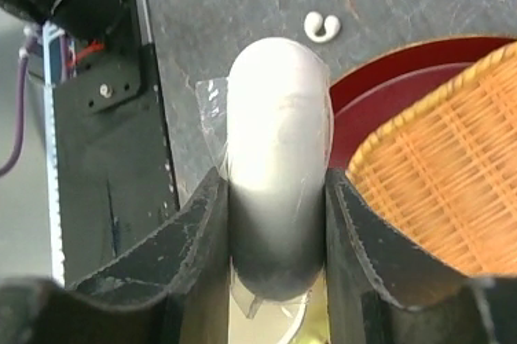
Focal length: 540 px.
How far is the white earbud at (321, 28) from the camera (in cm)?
41.7
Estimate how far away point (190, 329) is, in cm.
6.8
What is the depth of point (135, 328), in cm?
4.6
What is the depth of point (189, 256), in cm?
8.8
